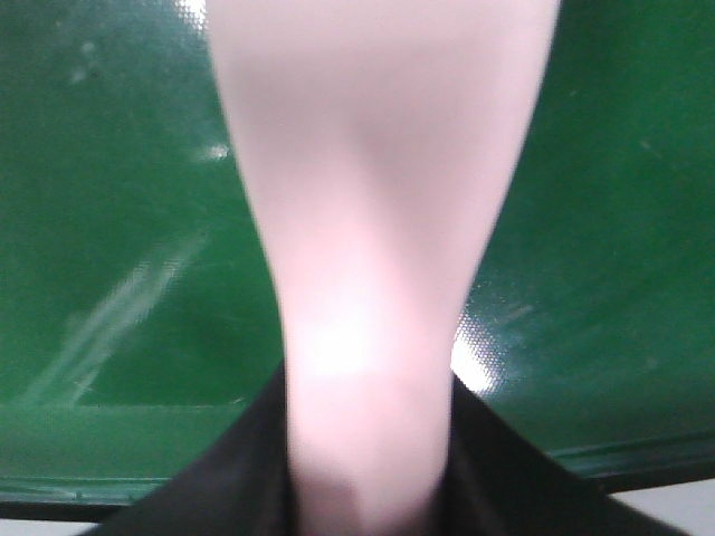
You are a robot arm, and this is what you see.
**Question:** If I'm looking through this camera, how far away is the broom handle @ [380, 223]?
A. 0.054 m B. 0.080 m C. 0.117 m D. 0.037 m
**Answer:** B.

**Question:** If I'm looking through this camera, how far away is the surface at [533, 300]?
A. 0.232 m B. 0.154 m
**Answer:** B.

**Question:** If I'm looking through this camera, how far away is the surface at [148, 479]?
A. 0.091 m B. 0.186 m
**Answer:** B.

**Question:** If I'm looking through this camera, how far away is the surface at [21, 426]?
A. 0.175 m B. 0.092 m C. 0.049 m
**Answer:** A.

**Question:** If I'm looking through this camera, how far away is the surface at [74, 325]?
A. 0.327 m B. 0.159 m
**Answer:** B.

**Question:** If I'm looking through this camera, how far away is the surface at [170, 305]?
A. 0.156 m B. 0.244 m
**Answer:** A.

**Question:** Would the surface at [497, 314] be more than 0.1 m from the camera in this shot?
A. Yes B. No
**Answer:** A.

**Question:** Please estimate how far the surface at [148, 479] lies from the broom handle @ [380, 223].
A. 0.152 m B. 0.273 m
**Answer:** A.

